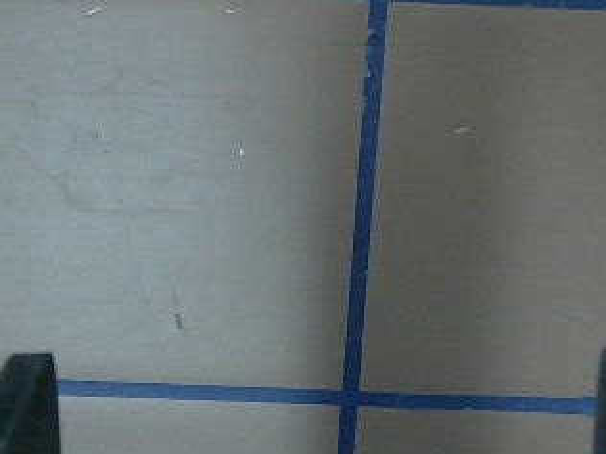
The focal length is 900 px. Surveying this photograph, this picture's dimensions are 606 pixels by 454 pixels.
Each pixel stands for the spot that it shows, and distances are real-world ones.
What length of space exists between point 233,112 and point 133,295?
0.121 meters

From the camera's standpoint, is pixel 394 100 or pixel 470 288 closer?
pixel 394 100

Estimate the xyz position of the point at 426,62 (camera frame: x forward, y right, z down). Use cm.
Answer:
(48.2, 6.7, -8.9)

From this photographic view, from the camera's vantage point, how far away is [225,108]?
0.484 meters

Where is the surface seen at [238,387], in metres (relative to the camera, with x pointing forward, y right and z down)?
(0.535, -0.038, 0.094)

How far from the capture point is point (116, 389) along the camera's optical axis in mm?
532

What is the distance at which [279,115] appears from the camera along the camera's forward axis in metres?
0.487

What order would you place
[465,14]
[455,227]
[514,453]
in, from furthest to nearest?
[514,453] > [455,227] > [465,14]

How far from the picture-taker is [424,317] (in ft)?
1.730

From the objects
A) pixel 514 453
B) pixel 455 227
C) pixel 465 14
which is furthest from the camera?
pixel 514 453

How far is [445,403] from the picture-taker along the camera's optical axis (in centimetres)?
54.5

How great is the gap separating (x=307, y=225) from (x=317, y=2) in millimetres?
124

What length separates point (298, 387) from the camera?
21.14 inches

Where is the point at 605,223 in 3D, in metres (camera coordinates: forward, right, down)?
(0.515, 0.170, -0.003)

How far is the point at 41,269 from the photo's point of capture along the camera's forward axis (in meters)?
0.506

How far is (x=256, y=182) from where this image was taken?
1.633 feet

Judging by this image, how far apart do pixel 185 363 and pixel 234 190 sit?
10.8cm

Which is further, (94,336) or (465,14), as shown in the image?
(94,336)

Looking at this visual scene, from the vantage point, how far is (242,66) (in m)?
0.478

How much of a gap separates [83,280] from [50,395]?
1.245 ft

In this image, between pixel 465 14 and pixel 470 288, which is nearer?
pixel 465 14

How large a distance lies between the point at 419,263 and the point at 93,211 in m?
0.186

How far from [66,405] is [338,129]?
0.749ft
